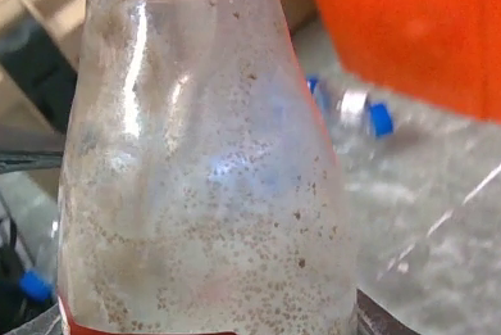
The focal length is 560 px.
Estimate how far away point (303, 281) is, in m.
0.098
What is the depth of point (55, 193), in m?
0.603
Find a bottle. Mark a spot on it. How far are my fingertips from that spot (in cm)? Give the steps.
Where the fingertips would meet: pixel (228, 294), depth ≈ 14.9 cm
Bottle: pixel (206, 247), depth ≈ 9.3 cm
Ahead = object depth - fingertip depth = 9.3 - 14.9 = -5.6 cm
Right of the fingertips ≈ -0.1 cm
Down from the fingertips ≈ -1.5 cm
Total distance = √(ahead² + right² + down²) = √((-5.6)² + (-0.1)² + (-1.5)²) = 5.8 cm
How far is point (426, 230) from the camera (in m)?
0.454
